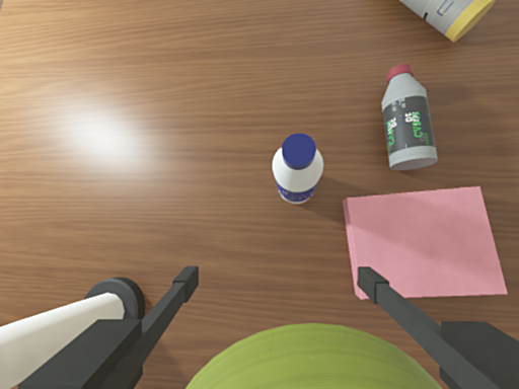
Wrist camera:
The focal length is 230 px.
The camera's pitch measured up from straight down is 13 degrees.
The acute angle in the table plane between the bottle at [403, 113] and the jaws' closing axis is 89 degrees.
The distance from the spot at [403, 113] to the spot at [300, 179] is 7.0 in.
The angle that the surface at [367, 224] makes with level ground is 0 degrees.
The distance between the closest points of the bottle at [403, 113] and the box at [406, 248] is 1.4 in.
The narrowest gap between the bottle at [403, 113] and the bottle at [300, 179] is 3.9 in.
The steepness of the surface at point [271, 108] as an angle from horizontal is 0 degrees.
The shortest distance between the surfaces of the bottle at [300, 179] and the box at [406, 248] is 1.7 in.
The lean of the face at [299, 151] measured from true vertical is 90 degrees.
